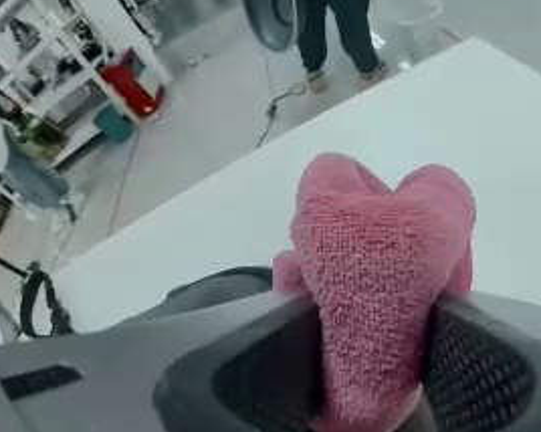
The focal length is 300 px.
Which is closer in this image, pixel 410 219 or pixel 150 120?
pixel 410 219

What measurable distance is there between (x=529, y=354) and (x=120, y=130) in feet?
9.68

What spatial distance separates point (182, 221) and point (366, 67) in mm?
1387

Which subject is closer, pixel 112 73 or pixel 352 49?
pixel 352 49

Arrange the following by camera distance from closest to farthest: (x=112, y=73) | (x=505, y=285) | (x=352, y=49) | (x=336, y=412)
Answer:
(x=336, y=412) < (x=505, y=285) < (x=352, y=49) < (x=112, y=73)

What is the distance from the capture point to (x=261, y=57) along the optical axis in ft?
7.40

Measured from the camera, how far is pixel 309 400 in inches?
3.87

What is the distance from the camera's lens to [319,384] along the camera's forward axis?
98 mm

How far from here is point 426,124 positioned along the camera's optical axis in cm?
24.9

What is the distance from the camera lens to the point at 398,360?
83mm

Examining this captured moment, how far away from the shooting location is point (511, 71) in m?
0.22

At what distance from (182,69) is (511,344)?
10.925 ft

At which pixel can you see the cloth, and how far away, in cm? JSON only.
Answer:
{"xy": [380, 287], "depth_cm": 7.6}

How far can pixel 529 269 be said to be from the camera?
0.512ft

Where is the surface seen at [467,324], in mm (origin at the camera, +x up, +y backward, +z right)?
(-32, -72, 50)

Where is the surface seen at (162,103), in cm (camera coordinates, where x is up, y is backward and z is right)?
(93.4, -267.8, -99.4)

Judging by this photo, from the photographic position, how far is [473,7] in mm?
1370

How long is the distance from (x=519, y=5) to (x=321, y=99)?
1.46m
